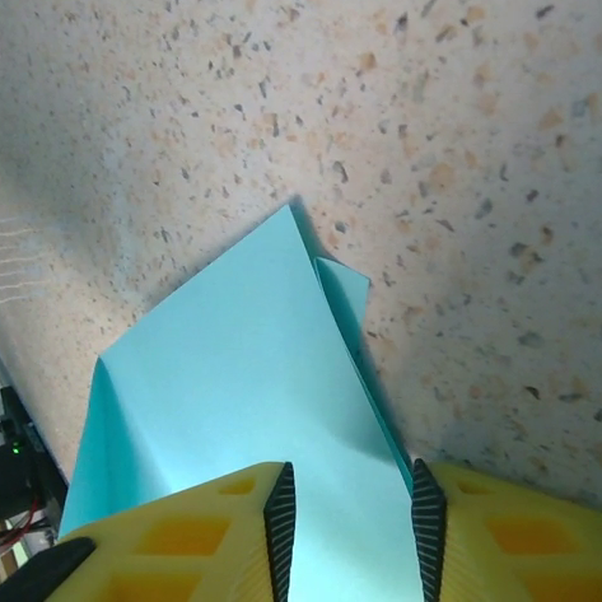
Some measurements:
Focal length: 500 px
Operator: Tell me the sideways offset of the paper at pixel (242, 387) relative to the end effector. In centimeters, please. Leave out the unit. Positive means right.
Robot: -3.0
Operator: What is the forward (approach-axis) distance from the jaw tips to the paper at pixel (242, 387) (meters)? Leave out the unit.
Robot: 0.043
